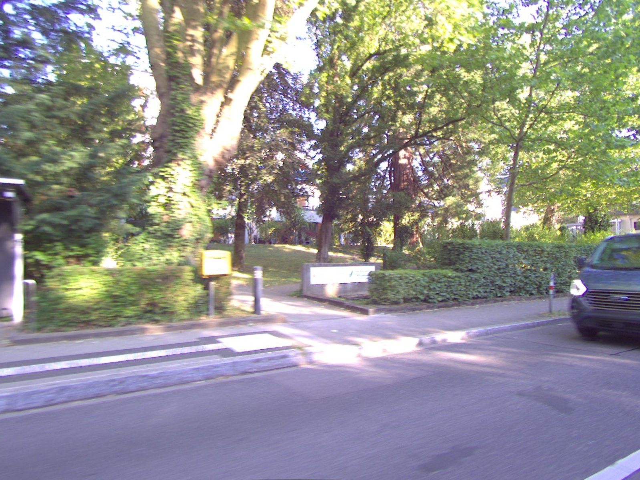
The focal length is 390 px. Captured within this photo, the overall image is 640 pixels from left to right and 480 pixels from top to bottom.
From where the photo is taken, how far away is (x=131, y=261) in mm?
7954

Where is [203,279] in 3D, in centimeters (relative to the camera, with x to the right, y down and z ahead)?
(-249, 81, 825)

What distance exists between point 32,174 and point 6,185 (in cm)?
109

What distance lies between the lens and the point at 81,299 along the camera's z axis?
21.1ft

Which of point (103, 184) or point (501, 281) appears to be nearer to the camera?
point (103, 184)

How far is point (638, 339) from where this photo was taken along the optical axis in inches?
285

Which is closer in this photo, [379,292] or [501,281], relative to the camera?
[379,292]

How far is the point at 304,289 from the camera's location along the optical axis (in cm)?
1183

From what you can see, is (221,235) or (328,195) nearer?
(328,195)

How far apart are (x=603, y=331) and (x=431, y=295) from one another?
3.58m

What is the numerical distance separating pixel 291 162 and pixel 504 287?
30.1ft

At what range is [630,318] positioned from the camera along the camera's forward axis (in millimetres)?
7086

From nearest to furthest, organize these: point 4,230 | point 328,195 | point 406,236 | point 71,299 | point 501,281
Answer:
point 71,299, point 4,230, point 501,281, point 328,195, point 406,236

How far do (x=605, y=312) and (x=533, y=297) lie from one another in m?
5.57

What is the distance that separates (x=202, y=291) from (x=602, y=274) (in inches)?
304

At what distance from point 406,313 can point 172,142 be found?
6376mm

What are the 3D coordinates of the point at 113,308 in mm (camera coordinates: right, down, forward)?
(-3595, 1143, 6633)

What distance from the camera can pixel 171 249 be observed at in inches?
328

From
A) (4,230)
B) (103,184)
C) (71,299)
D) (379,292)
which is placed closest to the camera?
(71,299)

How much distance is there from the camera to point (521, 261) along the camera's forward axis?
1253cm

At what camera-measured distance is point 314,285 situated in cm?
1208

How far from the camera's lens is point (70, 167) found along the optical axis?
7.24m

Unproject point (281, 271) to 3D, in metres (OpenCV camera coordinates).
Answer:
(-1.84, 1.43, 18.35)
